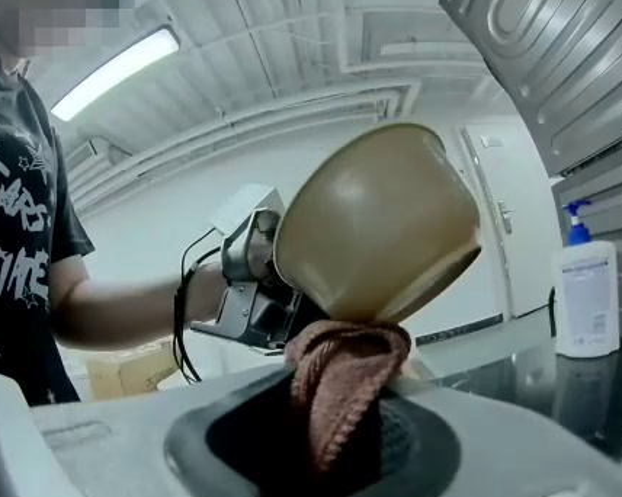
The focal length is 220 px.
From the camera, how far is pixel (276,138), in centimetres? That's 219.4cm.
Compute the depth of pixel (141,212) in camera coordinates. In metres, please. Approximately 2.353m.
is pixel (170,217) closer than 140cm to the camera nope
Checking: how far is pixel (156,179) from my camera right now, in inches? Roughly 90.8in.
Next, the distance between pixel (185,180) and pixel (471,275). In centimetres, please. 316.7cm
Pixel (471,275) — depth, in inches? It's 69.8in away.
